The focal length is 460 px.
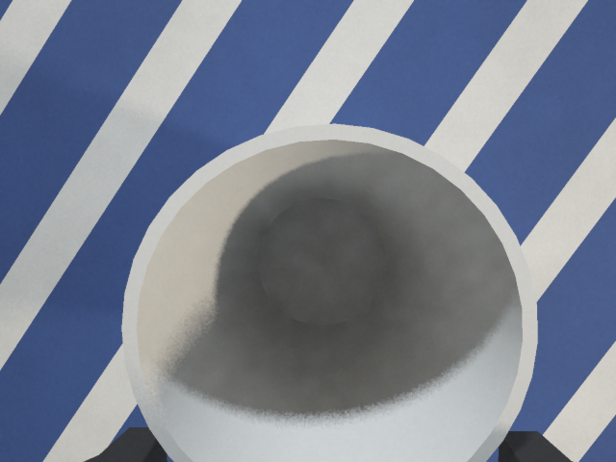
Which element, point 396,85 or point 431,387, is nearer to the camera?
point 431,387

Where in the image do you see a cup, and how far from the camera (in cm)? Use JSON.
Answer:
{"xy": [329, 306], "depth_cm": 19.2}

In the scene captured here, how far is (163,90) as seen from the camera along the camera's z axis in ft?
0.622

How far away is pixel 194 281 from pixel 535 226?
5.63 inches

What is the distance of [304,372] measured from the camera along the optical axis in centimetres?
15.3

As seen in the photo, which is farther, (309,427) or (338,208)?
(338,208)

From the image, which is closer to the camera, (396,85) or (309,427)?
(309,427)

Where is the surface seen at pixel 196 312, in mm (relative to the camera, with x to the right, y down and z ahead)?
(-30, 22, 125)

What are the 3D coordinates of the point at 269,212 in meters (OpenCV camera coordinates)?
(-0.014, -0.007, 0.169)

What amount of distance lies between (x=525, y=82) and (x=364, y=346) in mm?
124

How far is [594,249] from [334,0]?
14.8cm

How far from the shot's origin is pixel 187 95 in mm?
190

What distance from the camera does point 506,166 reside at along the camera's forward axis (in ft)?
0.624

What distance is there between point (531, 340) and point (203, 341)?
0.081 meters

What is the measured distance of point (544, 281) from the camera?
0.636 ft

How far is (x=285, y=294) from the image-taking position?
192 mm

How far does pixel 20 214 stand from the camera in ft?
0.639

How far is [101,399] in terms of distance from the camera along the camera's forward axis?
20.1 cm
